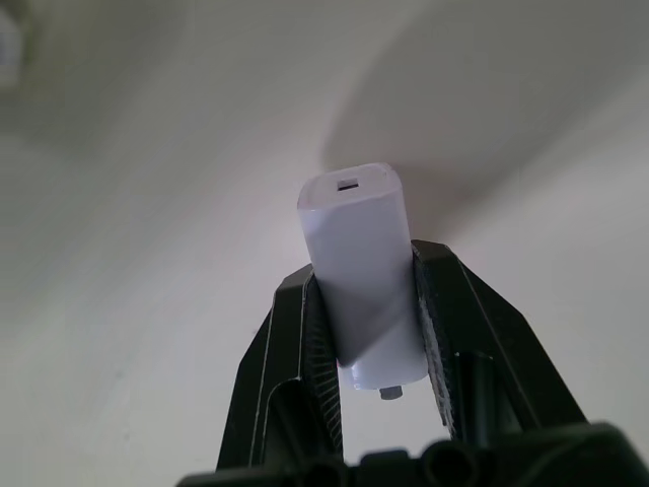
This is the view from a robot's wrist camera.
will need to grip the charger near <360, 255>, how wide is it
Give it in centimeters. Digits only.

1.9

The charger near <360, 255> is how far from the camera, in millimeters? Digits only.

80

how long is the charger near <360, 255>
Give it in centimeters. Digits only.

5.0

